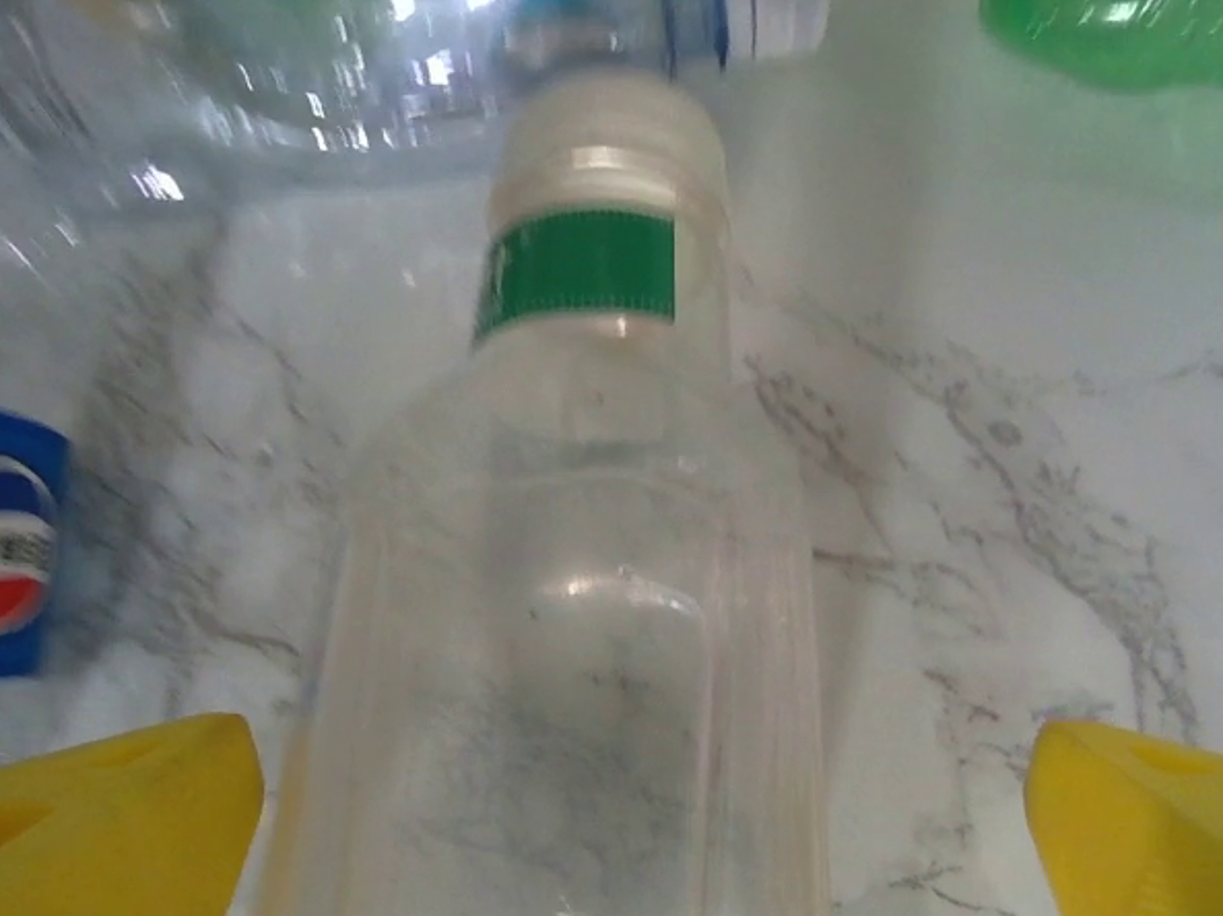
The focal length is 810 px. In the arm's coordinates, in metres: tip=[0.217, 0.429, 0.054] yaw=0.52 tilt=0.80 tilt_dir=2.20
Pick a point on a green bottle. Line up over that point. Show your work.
Green bottle: pixel (1114, 17)
Spot straight below the gripper: (673, 760)
Offset right in the image ≈ 0.075 m
Offset up in the image ≈ 0.111 m
Image right, in the arm's axes = (cos(yaw), sin(yaw)) = (cos(0.52), sin(0.52)) = (0.868, 0.497)
Image up, in the arm's axes = (-sin(yaw), cos(yaw)) = (-0.497, 0.868)
Move = offset right × image right + offset up × image up = 0.075 × (0.868, 0.497) + 0.111 × (-0.497, 0.868) = (0.010, 0.134) m
Goal = tip + move = (0.217, 0.429) + (0.010, 0.134) = (0.227, 0.563) m
Distance to move = √(0.010² + 0.134²) = 0.134 m
Lined up to begin with (within 0.02 m)? 0.134 ≥ 0.02, so no
